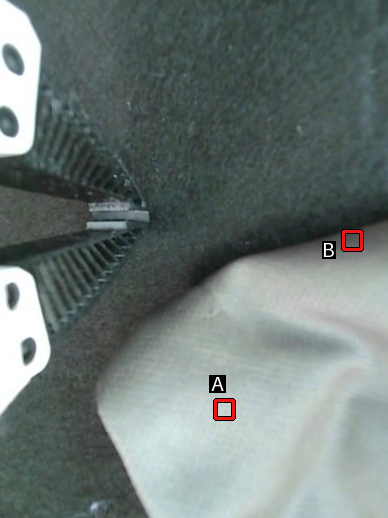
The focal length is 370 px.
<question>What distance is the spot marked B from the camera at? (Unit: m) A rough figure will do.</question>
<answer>0.13 meters</answer>
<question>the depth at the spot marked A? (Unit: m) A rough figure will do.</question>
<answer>0.13 meters</answer>
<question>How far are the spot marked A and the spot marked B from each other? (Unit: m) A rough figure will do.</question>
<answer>0.08 meters</answer>
